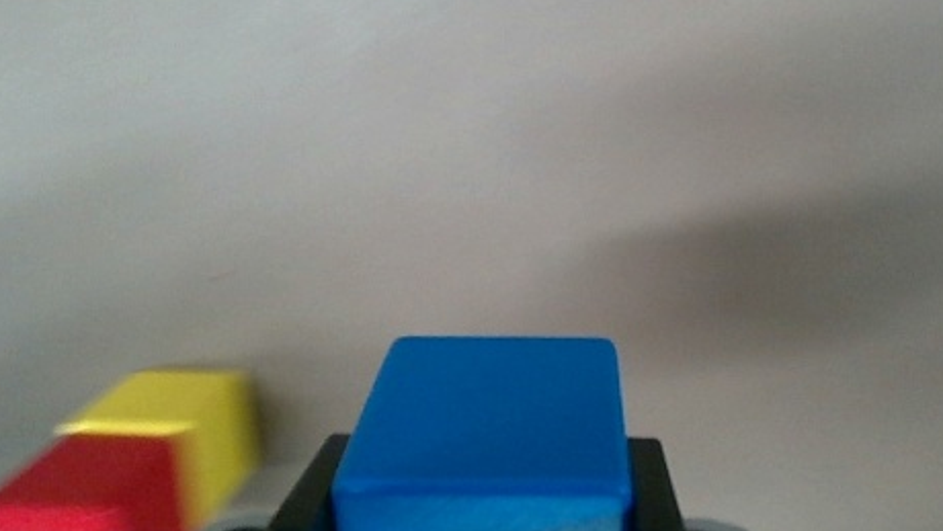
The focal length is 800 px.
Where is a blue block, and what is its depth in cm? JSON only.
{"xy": [484, 482], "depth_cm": 13.0}
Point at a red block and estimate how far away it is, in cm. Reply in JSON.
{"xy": [101, 493], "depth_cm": 27.2}
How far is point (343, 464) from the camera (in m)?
0.133
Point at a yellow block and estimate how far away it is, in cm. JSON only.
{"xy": [197, 406], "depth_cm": 32.3}
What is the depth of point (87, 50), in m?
0.324
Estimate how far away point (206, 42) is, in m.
0.319
